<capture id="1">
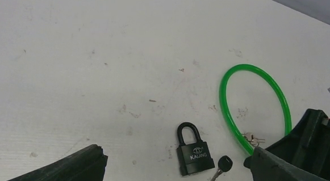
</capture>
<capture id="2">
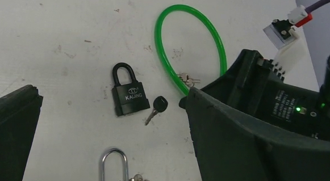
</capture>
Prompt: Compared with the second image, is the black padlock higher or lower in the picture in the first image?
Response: lower

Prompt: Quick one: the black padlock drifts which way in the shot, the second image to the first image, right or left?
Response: right

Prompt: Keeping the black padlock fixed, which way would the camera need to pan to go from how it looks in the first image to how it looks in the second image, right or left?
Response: right

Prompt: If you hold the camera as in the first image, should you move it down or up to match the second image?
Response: down

